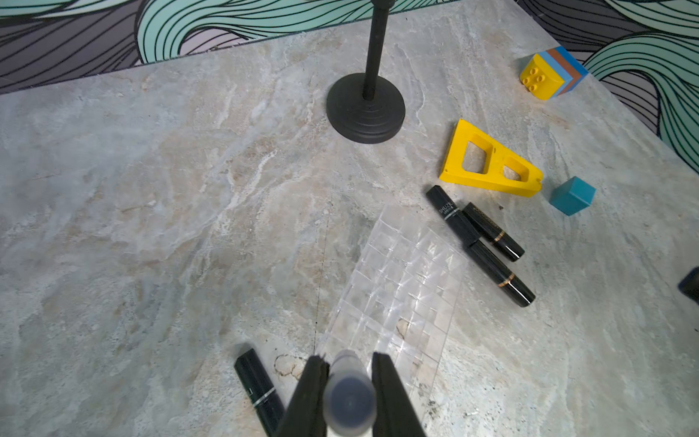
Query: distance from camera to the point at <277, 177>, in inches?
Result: Depth: 12.1 inches.
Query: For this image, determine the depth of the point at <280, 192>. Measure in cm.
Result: Roughly 30.0 centimeters.
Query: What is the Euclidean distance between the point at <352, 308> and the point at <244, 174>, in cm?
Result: It's about 19.4 centimeters.
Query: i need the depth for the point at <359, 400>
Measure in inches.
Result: The camera is 2.7 inches from the point at <359, 400>.
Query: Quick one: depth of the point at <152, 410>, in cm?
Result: It's about 20.8 centimeters away.
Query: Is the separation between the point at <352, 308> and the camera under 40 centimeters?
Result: yes
